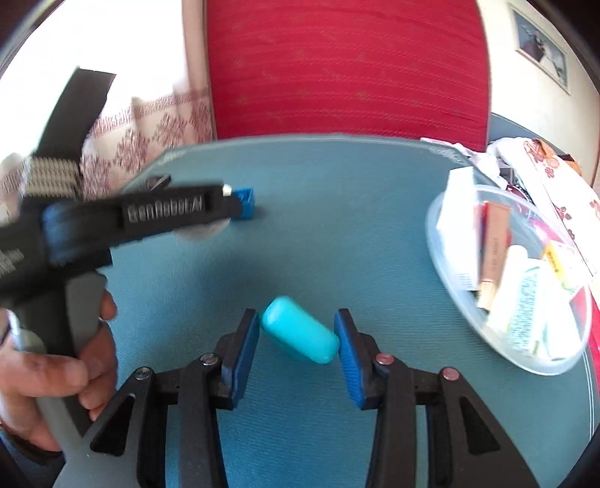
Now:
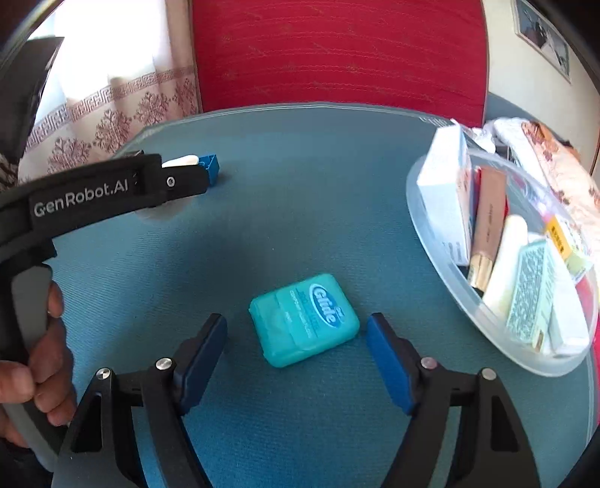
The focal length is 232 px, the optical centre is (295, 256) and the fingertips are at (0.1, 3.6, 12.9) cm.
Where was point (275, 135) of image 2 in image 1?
[300, 169]
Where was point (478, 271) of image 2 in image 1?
[485, 295]
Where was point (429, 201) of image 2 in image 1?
[447, 239]
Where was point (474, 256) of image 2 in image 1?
[482, 283]
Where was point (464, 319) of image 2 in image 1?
[475, 334]
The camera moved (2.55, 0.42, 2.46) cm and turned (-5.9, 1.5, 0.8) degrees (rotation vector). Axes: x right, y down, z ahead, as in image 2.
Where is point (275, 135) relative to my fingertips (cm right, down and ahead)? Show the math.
Match in image 1: (300, 169)
Lens distortion: too large to triangulate
Depth by eye ≈ 29.5 cm
Right of the camera ≈ -2.9 cm
Down from the camera ≈ -17.2 cm
From the fingertips = (right, down, depth) - fingertips = (-2.9, -17.2, 29.5) - (0.1, 3.6, 12.9) = (-3.0, -20.8, 16.6) cm
Between the fingers? no
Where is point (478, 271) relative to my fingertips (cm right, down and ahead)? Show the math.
Match in image 1: (485, 295)
Lens distortion: too large to triangulate
Depth by eye ≈ 11.0 cm
Right of the camera ≈ 11.4 cm
Down from the camera ≈ 0.9 cm
From the fingertips = (right, down, depth) - fingertips = (11.4, 0.9, 11.0) - (0.1, 3.6, 12.9) = (11.3, -2.7, -1.9) cm
Between the fingers? no
